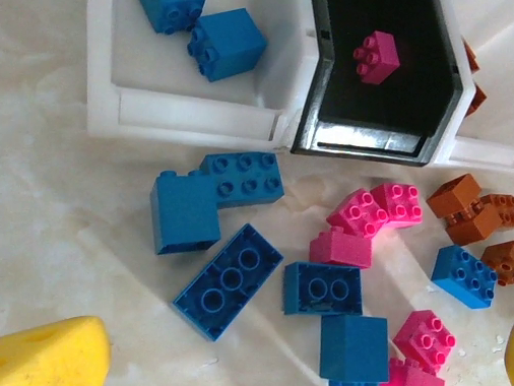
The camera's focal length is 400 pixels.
> How far does the hand have to reach forward to get level with the loose bricks at 321,287? Reply in plain English.
Measured along the approach axis, the fingertips are short of the loose bricks at 321,287 by 13.4 cm.
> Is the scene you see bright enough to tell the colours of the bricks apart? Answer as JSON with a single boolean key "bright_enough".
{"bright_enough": true}
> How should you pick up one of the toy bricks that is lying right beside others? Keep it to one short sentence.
Grip it gently by two opposite sides and lift straight up so you don't knock its neighbours.
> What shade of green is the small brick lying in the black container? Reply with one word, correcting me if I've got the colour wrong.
Pink
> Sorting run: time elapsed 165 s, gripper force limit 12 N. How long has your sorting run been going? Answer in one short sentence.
My sorting run has been going for 165 seconds.
